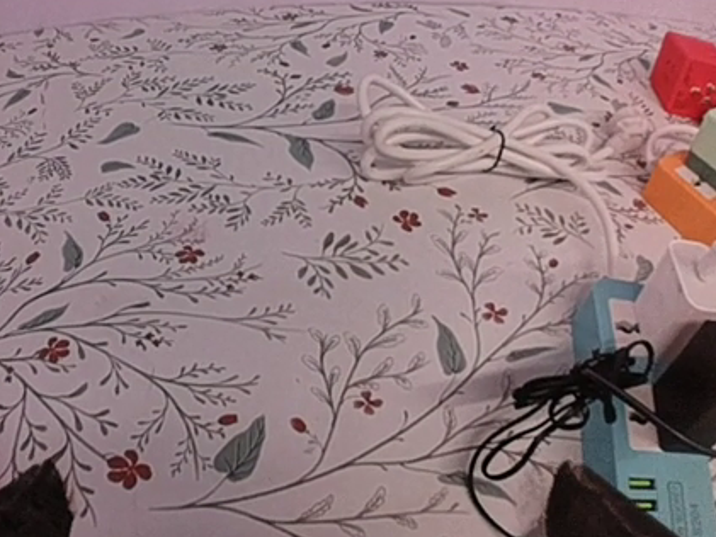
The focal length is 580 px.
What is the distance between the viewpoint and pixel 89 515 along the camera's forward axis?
207mm

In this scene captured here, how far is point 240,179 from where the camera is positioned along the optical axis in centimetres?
35.5

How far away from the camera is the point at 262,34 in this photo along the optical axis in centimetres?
49.5

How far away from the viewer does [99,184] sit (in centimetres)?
33.9

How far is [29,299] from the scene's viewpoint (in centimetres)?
27.4

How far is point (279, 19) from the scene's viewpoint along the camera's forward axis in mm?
521

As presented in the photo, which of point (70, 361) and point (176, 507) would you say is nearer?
point (176, 507)

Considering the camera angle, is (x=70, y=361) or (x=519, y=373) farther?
(x=519, y=373)

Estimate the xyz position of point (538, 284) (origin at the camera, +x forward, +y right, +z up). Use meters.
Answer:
(0.319, 0.102, -0.010)

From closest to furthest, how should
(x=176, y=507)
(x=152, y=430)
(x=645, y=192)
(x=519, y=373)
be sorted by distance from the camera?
(x=176, y=507) → (x=152, y=430) → (x=519, y=373) → (x=645, y=192)

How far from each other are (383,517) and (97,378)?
14.3 cm

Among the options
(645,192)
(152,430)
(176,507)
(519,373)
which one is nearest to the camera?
(176,507)

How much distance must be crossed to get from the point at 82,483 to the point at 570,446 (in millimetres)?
216

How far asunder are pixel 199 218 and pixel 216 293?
0.191ft

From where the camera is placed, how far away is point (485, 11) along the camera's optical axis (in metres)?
0.584

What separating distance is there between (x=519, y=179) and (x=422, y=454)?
0.213m

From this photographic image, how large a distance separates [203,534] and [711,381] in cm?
20.4

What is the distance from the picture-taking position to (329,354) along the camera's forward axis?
0.905 ft

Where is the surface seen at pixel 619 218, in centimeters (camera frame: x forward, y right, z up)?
(36.5, 17.7, 3.1)

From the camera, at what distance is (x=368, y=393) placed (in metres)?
0.264

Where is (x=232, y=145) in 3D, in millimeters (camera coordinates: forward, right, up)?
(378, -85, 83)

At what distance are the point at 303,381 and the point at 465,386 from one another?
0.250 ft
